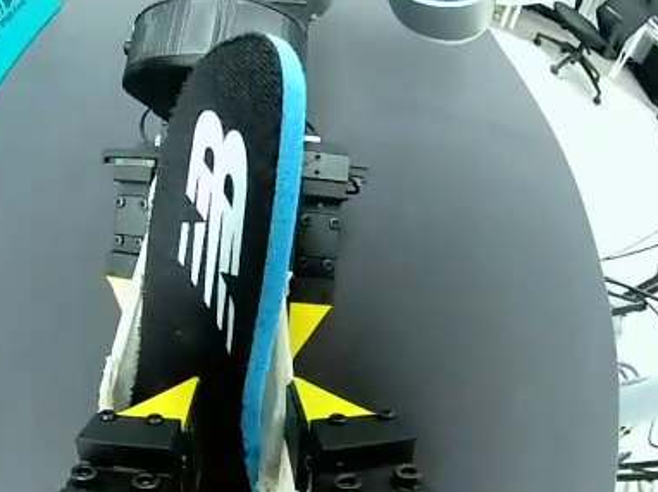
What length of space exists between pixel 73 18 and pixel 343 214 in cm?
48.5

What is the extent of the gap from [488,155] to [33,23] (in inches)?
23.71

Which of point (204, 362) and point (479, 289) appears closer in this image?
point (204, 362)

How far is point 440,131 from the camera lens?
1.079 feet

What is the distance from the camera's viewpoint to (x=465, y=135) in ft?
1.097

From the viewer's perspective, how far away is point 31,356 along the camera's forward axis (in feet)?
0.583

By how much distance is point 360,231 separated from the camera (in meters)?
0.264

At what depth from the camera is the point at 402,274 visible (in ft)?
0.838

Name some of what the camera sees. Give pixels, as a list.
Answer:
- insole (216, 215)

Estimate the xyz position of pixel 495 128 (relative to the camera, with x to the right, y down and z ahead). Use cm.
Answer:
(18.5, -12.3, 35.0)

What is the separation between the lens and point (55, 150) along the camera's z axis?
251 millimetres

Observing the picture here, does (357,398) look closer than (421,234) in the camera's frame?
Yes

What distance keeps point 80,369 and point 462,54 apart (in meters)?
0.527

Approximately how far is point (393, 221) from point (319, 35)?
251mm

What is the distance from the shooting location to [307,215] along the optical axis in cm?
17.3

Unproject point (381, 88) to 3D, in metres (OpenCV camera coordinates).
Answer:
(0.059, -0.157, 0.343)

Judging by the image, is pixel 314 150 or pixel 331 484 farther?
pixel 314 150

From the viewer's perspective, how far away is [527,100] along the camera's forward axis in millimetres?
393
